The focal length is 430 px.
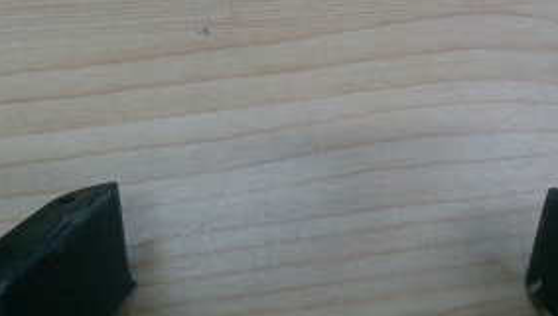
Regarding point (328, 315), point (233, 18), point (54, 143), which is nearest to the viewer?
point (328, 315)

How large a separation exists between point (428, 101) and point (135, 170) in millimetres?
81

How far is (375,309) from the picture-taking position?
0.092 m

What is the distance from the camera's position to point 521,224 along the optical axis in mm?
101

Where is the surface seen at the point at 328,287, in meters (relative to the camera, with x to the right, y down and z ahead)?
(0.011, 0.029, 0.094)

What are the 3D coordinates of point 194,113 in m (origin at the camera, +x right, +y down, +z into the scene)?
(-0.023, -0.012, 0.118)

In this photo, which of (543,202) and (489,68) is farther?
(489,68)

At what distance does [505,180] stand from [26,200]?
12.0 cm

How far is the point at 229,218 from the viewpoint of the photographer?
0.103 m

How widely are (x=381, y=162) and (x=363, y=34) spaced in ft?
0.144

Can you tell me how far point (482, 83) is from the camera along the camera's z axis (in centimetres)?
12.2

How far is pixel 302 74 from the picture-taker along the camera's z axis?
12.4 cm

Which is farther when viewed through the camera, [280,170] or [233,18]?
[233,18]

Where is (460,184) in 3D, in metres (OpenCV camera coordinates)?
(0.046, 0.007, 0.107)

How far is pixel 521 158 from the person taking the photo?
0.361 ft

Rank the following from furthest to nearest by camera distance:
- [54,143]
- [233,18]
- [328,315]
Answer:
[233,18] → [54,143] → [328,315]

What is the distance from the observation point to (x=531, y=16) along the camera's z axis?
13.5 centimetres

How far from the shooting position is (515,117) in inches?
4.58

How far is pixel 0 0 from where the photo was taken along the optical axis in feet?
0.457

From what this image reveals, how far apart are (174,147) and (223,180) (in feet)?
0.054

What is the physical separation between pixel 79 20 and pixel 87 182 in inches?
2.22

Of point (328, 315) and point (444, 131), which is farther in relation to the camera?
point (444, 131)
